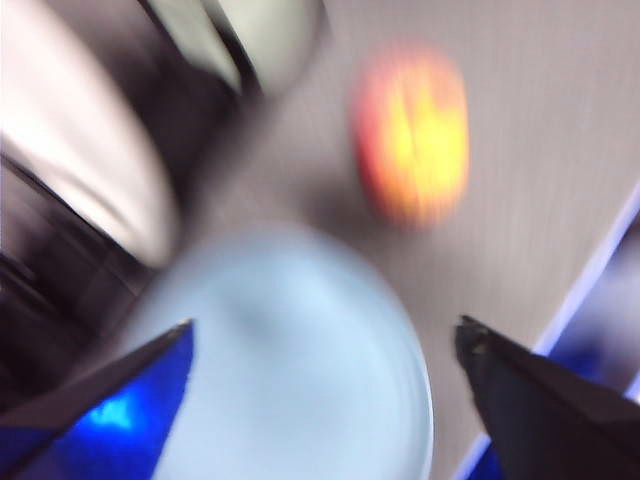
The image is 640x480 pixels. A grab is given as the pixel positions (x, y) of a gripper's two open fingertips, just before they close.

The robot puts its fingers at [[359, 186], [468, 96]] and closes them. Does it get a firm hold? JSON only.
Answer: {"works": true}

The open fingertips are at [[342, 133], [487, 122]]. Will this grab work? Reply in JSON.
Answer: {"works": true}

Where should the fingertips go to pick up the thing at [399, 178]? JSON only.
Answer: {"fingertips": [[349, 159], [480, 127]]}

